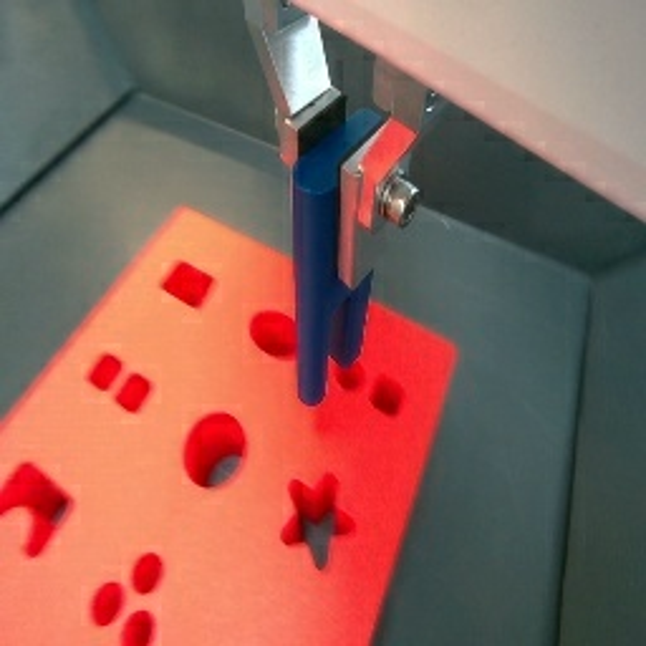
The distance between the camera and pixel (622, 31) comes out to 5.6 centimeters.
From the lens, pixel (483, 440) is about 27.8 centimeters away.
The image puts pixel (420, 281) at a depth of 34.6 centimeters.
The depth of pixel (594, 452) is 25.4 centimeters.
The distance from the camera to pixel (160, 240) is 30.4 centimeters.
